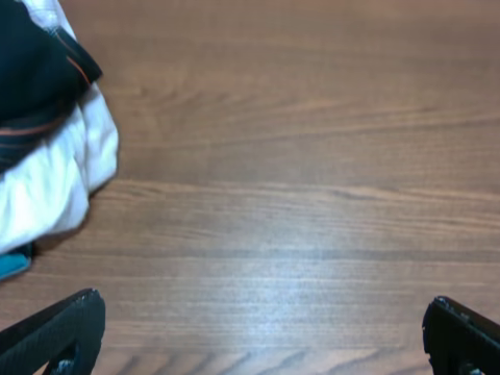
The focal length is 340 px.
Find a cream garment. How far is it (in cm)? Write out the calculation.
Pixel: (30, 204)
Endpoints: (10, 170), (60, 232)
Size in pixels = sqrt((60 - 10)**2 + (232 - 170)**2) = 80 px
Real size ~ 6.1 cm
Depth = focal length * real size / size in pixels = 340 * 6.1 / 80 = 25.9 cm
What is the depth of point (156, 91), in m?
0.396
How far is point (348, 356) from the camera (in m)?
0.297
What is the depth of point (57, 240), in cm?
30.7
